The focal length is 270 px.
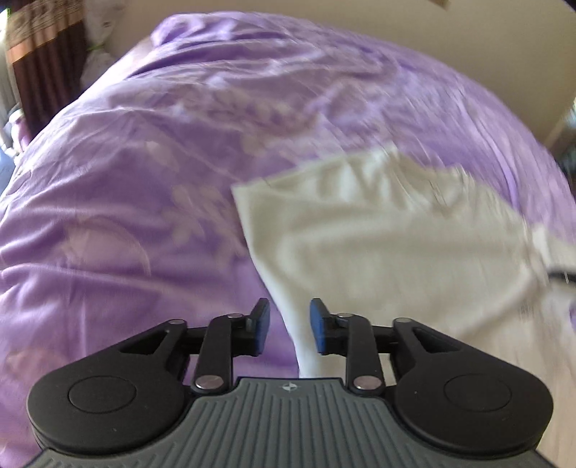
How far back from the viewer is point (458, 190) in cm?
34.4

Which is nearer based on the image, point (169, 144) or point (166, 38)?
point (169, 144)

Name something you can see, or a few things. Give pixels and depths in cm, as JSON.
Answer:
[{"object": "purple bedspread", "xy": [143, 179], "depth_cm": 20.5}]

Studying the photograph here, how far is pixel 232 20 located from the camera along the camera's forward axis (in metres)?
0.467

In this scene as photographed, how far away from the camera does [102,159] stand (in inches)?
7.50

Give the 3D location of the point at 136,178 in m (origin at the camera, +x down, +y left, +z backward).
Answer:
(-0.054, 0.132, -0.201)

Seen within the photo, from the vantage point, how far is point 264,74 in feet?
1.135

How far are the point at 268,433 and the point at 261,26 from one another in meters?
0.809

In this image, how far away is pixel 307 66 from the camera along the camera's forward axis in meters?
0.415

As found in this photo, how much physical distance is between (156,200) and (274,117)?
0.621 ft

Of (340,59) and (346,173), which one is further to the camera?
(340,59)

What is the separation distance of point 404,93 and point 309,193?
0.462 metres

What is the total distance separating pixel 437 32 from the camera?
1.165 metres

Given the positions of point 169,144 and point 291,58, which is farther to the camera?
point 291,58

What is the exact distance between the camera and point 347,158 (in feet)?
1.005

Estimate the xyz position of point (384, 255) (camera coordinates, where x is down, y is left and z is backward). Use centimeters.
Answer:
(1.5, -9.4, -25.1)

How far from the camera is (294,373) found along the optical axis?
164mm

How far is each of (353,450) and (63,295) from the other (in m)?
0.185
